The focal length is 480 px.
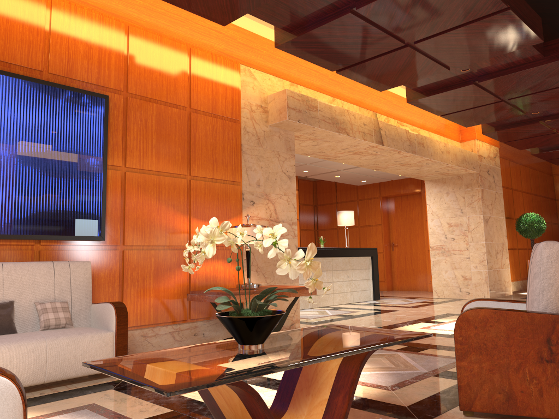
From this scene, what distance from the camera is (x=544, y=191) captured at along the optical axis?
1503 centimetres

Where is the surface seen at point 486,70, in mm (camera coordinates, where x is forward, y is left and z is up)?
(6525, -2795, 1620)

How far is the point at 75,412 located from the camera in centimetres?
297

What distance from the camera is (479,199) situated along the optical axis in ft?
34.9

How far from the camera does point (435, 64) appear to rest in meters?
6.06

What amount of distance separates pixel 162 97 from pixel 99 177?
1227 millimetres

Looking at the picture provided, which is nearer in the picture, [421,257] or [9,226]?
[9,226]

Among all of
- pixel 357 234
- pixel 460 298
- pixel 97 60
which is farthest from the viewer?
pixel 357 234

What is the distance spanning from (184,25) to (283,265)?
448cm

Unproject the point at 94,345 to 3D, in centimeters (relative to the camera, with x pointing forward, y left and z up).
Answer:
(376, 144, -121)

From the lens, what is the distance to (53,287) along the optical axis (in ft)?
13.2

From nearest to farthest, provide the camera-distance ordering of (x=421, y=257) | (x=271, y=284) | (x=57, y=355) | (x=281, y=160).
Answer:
(x=57, y=355) < (x=271, y=284) < (x=281, y=160) < (x=421, y=257)

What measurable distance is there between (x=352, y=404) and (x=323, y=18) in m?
3.68

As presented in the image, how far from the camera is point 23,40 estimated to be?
4.39m

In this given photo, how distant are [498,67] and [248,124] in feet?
11.2

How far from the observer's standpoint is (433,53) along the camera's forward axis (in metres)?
5.73

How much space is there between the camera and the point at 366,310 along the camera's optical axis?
28.0 ft

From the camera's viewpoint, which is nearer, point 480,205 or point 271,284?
point 271,284

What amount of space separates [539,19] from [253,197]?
3.93 meters

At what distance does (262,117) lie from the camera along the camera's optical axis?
6.54 meters

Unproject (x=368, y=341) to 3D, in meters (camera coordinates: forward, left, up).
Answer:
(2.35, -0.43, -0.73)

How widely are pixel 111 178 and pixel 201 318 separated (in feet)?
6.04
